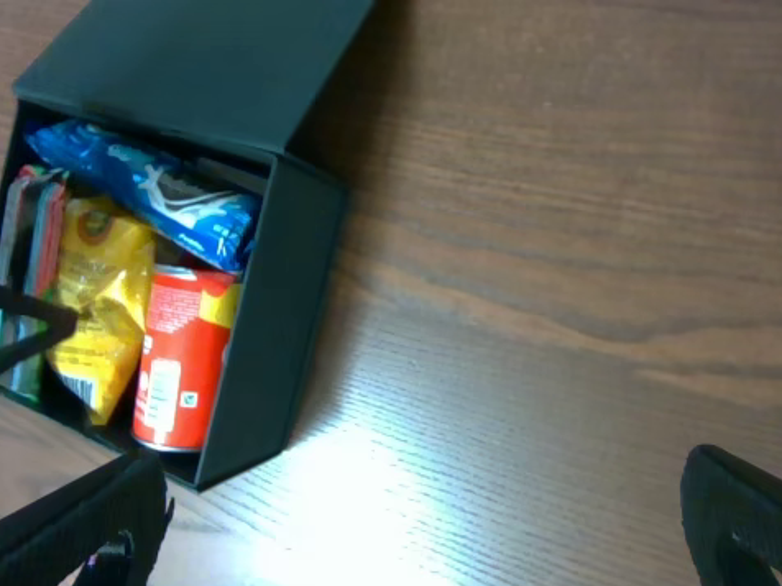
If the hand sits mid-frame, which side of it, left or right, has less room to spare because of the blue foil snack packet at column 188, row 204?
left
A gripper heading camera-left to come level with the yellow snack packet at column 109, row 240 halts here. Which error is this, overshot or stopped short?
stopped short
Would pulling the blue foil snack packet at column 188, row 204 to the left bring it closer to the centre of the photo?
no
